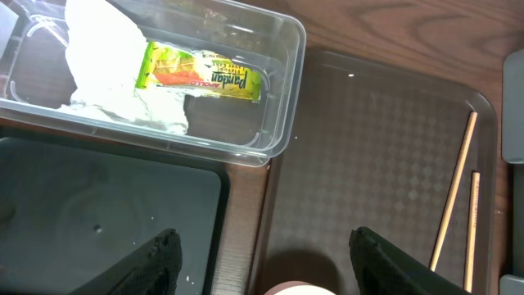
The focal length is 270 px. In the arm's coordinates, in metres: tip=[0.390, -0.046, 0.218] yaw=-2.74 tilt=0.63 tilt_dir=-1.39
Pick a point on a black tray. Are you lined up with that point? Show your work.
Black tray: at (363, 169)
Where the gripper would land if it went straight down: (232, 205)
Gap right in the picture ~ 0.166 m
Gap up in the picture ~ 0.047 m
Picture right, in the arm's axes = (cos(yaw), sin(yaw)) = (cos(-2.74), sin(-2.74)) = (-0.920, -0.391)
Picture up, in the arm's axes = (-sin(yaw), cos(yaw)) = (0.391, -0.920)
Move = gap right * picture right + gap up * picture up = 0.166 * (-0.920, -0.391) + 0.047 * (0.391, -0.920) = (-0.134, -0.108) m
New position = tip + move = (0.390, -0.046) + (-0.134, -0.108) = (0.256, -0.154) m
Distance to move = sqrt((-0.134)**2 + (-0.108)**2) = 0.172 m
Lined up (within 0.02 m)? 0.172 >= 0.02, so no
